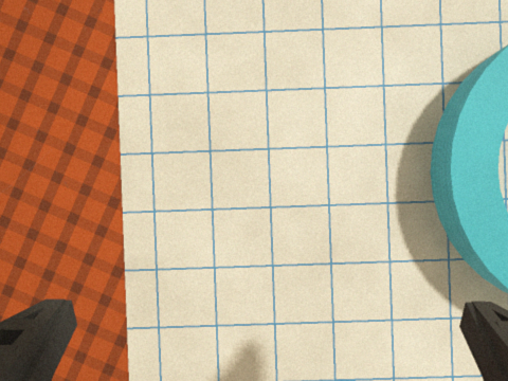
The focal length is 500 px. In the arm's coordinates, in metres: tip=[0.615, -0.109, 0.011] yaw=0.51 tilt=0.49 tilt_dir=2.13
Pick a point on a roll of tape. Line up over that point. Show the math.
Roll of tape: at (476, 167)
Where the gripper would land: (275, 255)
Gap right in the picture ≈ 0.071 m
Gap up in the picture ≈ 0.034 m
Picture right, in the arm's axes = (cos(yaw), sin(yaw)) = (cos(0.51), sin(0.51)) = (0.873, 0.488)
Picture up, in the arm's axes = (-sin(yaw), cos(yaw)) = (-0.488, 0.873)
Move = gap right · picture right + gap up · picture up = 0.071 · (0.873, 0.488) + 0.034 · (-0.488, 0.873) = (0.045, 0.064) m
New position = tip + move = (0.615, -0.109) + (0.045, 0.064) = (0.660, -0.045) m
Length of the move = √(0.045² + 0.064²) = 0.078 m
Lined up to begin with (within 0.02 m)? 0.078 ≥ 0.02, so no
